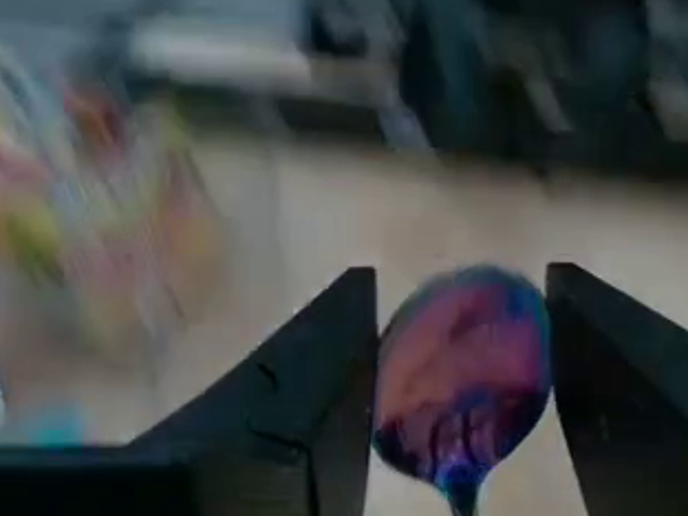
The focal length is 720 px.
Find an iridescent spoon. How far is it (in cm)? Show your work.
Pixel: (461, 362)
Edge pixels: (416, 478), (507, 274)
Span in the image = √((507 − 416)² + (478 − 274)²) = 223 px
Actual span ≈ 3.0 cm
Distance from the camera = focal length × actual span / span in the image = 720 × 3.0 / 223 = 9.7 cm
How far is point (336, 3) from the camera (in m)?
0.289
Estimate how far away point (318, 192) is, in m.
0.562
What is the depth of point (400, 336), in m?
0.101
